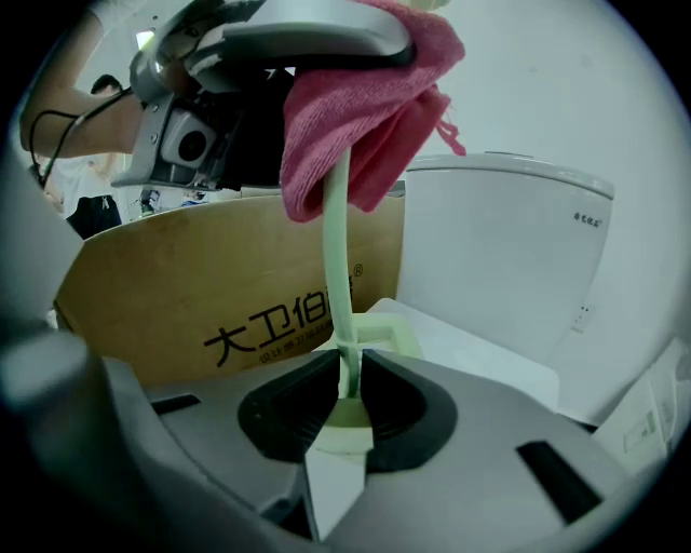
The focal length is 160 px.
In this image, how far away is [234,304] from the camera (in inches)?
9.75

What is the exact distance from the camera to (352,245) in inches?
16.32

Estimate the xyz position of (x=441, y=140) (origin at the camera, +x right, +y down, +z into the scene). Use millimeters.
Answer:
(281, -396, 370)

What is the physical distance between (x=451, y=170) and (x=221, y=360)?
545 millimetres

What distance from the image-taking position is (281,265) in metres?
0.29

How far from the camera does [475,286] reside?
25.1 cm

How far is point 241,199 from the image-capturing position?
210 mm

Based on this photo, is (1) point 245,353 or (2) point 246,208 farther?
(1) point 245,353

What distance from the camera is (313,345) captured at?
40.4cm

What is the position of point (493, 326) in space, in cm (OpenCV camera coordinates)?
(27.4, 10.2, 23.5)

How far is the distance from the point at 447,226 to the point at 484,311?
174 millimetres

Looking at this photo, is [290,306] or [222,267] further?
[290,306]

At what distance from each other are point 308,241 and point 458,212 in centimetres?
28.4

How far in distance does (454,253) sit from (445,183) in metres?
0.13

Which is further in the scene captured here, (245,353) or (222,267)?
(245,353)

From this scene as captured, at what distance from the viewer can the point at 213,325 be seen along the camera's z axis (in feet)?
0.74

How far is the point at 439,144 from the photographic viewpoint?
376 millimetres
